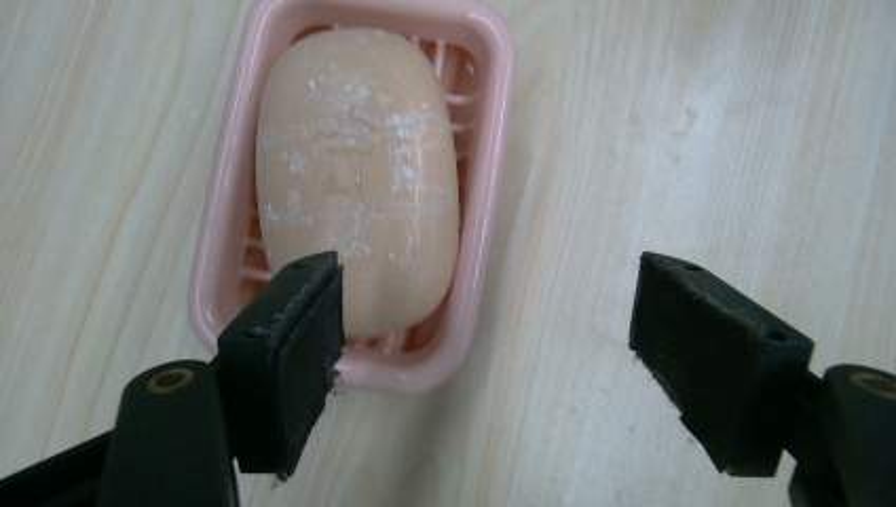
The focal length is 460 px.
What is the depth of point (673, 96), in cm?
17.0
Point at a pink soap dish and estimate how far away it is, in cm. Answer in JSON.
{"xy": [406, 362], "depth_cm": 13.3}
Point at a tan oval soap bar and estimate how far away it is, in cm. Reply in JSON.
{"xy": [356, 170], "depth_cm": 12.4}
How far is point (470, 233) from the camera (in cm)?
13.5
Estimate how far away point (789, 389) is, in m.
0.067
